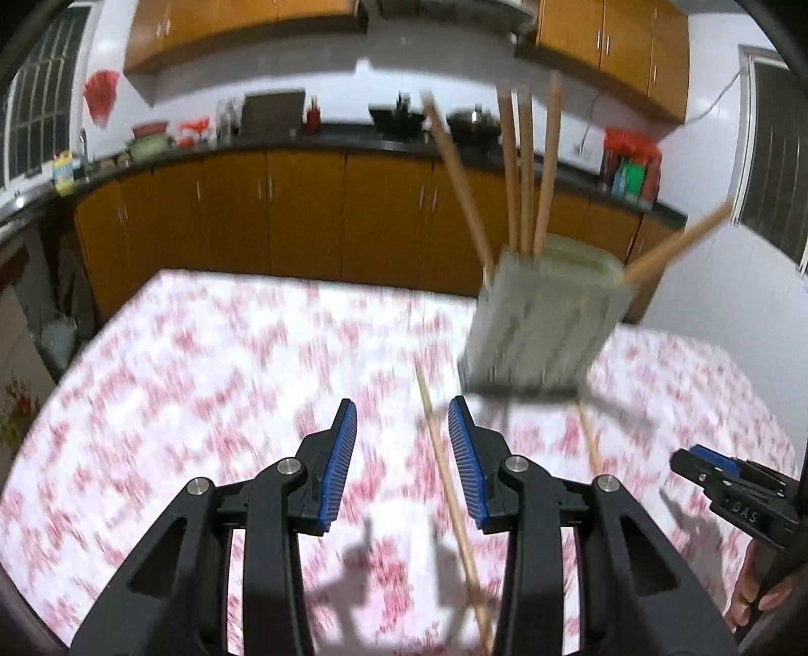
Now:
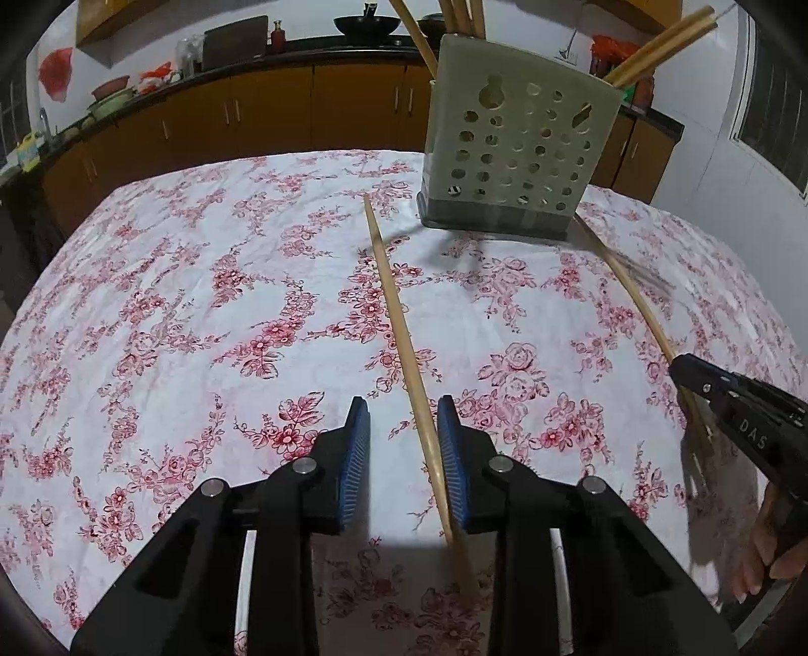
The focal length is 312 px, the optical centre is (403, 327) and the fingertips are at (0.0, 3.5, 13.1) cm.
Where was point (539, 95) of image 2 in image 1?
[569, 303]
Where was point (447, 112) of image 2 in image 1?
[496, 315]
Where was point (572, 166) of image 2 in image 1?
[585, 347]
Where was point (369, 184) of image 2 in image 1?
[417, 342]
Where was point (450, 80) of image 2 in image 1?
[504, 295]
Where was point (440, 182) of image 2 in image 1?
[482, 364]
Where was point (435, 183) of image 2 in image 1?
[478, 365]
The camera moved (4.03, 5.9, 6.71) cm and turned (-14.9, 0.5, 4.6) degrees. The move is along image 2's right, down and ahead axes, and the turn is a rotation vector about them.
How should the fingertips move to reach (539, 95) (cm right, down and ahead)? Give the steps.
In image 1: (569, 303)
Lens distortion: too large to triangulate
Depth: about 14.0 cm
Right of the camera: about 8.5 cm
Down from the camera: about -14.5 cm
From the fingertips = (right, down, depth) - fingertips = (8.5, -14.5, 14.0) - (0.0, 3.5, 13.1) = (8.5, -18.0, 0.9) cm
Between the fingers? no
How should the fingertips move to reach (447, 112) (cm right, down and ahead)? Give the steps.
In image 1: (496, 315)
Lens distortion: too large to triangulate
Depth: about 15.7 cm
Right of the camera: about 2.7 cm
Down from the camera: about -13.2 cm
From the fingertips = (right, down, depth) - fingertips = (2.7, -13.2, 15.7) - (0.0, 3.5, 13.1) = (2.7, -16.7, 2.6) cm
Between the fingers? no
